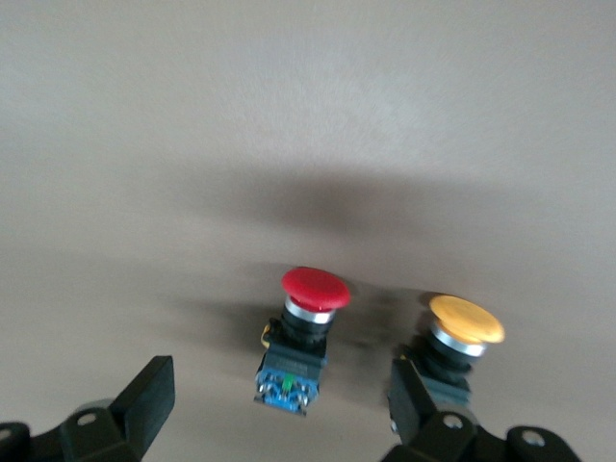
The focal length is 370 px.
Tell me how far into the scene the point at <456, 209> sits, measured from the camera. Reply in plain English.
It's 0.210 metres away.
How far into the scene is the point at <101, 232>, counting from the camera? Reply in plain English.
Estimated at 0.234 metres.
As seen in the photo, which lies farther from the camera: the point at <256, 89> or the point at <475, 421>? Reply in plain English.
The point at <256, 89> is the farther one.
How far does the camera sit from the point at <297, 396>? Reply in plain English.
Roughly 0.211 metres.
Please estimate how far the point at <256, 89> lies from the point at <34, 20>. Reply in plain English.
It's about 0.134 metres.
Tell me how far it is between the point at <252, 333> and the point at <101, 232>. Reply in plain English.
They're about 0.115 metres apart.
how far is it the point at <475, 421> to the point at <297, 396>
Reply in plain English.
Estimated: 0.125 metres.
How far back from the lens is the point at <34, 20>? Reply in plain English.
0.211 metres from the camera.
